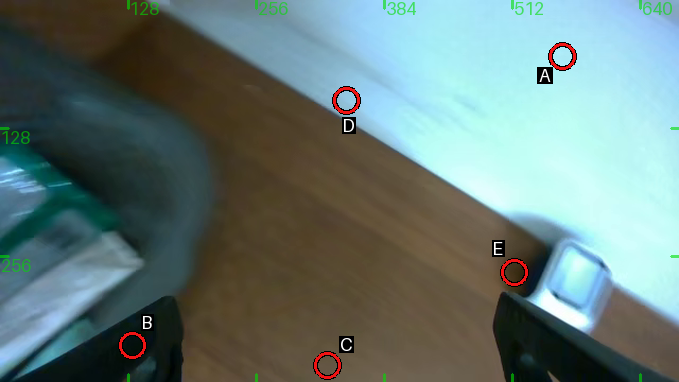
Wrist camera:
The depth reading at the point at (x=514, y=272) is 58.2 cm.
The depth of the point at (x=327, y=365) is 46.6 cm.
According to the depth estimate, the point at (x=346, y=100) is 56.0 cm from the camera.
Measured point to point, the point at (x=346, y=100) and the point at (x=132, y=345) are 52.4 cm apart.
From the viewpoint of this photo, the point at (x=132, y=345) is 7.2 cm away.
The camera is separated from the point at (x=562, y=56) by 34.6 cm.
